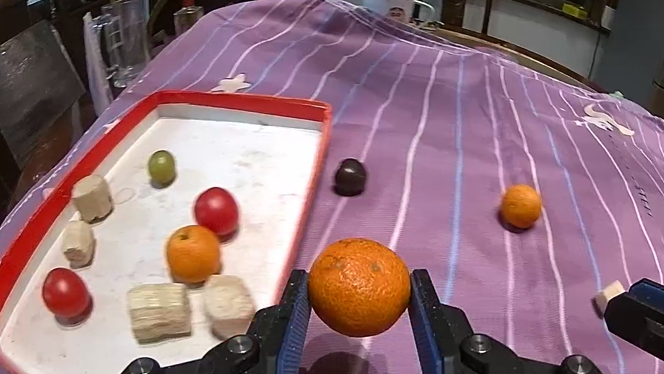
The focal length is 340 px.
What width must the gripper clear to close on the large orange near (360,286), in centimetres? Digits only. 3.4
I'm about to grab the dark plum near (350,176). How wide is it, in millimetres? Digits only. 26
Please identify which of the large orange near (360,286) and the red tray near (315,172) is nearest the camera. large orange
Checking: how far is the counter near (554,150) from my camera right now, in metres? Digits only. 0.355
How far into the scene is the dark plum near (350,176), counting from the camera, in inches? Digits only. 9.9
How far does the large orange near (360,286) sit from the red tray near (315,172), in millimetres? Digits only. 138
